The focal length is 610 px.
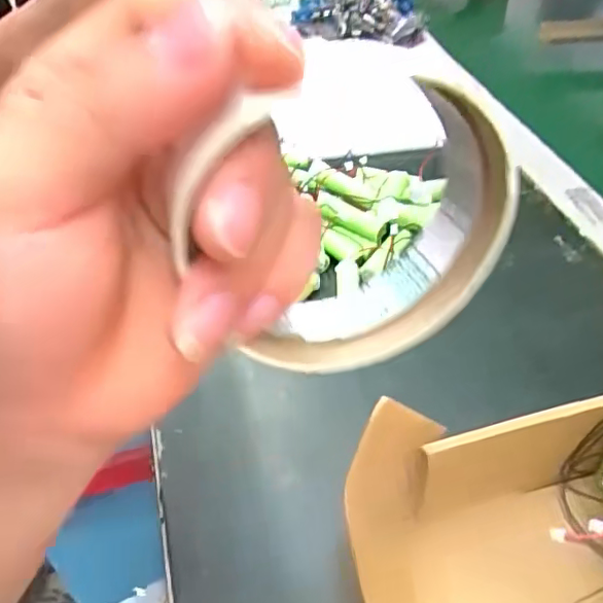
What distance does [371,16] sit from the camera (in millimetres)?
679

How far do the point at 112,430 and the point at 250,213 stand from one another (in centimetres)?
7.2

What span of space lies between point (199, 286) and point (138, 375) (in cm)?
3.0

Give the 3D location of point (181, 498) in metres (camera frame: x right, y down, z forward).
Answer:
(-0.059, 0.096, 0.300)

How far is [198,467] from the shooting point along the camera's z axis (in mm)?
312

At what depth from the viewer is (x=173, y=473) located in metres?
0.309

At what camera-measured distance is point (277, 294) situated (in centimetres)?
15.0

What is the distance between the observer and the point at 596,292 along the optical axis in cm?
39.2

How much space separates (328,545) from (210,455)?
0.076m

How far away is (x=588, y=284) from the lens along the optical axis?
39.7 centimetres

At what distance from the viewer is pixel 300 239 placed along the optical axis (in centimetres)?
15.7

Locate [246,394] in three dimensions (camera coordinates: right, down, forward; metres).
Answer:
(-0.030, 0.051, 0.337)

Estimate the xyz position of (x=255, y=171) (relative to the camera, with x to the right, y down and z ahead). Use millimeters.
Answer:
(-10, -28, 130)

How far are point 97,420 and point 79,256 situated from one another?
48 mm

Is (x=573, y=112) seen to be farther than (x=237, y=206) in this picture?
Yes

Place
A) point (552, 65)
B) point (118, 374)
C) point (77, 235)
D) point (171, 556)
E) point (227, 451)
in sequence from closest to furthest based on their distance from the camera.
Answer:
point (77, 235) < point (118, 374) < point (171, 556) < point (227, 451) < point (552, 65)

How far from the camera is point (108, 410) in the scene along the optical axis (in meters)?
0.152

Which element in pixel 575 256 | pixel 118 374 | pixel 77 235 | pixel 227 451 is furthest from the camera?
pixel 575 256

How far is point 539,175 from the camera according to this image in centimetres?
49.4

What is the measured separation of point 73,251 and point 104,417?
4.9 cm

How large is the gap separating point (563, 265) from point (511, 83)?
39.2 centimetres

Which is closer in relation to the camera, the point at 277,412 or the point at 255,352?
the point at 255,352

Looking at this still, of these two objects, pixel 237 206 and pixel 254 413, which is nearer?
pixel 237 206
